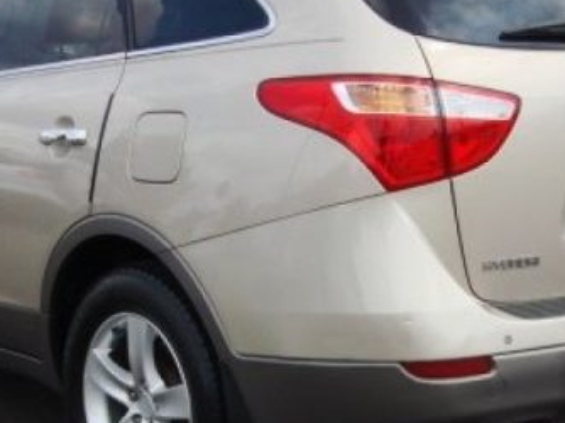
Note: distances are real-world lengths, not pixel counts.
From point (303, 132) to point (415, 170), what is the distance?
294mm

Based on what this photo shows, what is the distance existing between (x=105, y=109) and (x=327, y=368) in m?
1.07

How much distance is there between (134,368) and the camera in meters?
4.05

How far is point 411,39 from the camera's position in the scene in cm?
351

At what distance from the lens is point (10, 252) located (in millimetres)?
4454

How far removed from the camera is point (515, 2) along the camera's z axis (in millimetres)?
3719

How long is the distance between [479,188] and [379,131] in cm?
27

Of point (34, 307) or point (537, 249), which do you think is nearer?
point (537, 249)

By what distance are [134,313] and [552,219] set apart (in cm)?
117

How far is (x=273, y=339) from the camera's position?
11.6 feet

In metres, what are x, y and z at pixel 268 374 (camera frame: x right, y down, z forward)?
(-0.03, 0.40, 3.57)

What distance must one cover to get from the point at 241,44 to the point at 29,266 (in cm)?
106

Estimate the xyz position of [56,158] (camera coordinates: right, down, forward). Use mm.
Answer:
(-647, -153, 4218)

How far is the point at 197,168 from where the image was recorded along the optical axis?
3.74 meters

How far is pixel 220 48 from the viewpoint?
383 cm

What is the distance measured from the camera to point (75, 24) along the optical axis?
4.43 m

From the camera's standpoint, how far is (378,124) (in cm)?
343

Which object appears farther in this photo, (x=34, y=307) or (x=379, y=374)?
(x=34, y=307)

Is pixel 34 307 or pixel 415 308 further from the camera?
pixel 34 307

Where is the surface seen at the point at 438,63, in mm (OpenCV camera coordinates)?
(369, -349, 3473)

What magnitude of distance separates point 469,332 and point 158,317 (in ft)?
2.91
